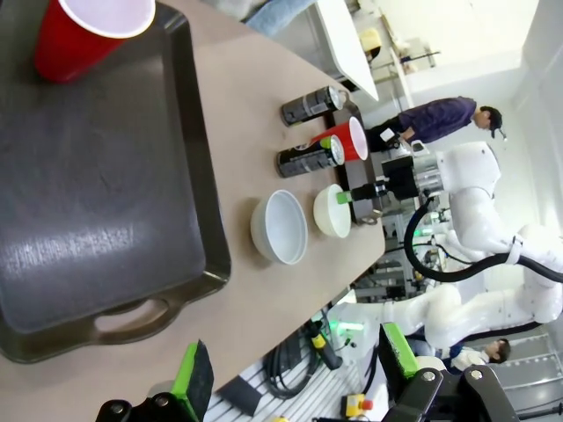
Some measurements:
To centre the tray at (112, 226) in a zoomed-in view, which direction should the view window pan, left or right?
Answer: left
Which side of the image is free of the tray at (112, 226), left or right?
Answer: right
